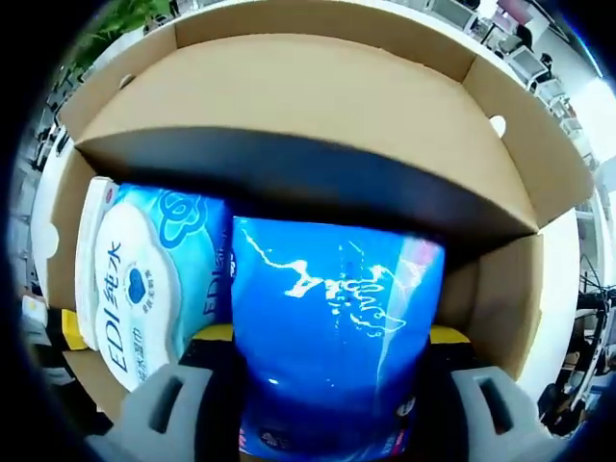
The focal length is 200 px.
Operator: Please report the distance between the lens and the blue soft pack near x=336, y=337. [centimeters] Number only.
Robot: 7.3
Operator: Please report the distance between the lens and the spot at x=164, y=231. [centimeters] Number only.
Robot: 7.2
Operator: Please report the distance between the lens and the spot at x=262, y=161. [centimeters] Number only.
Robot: 6.3
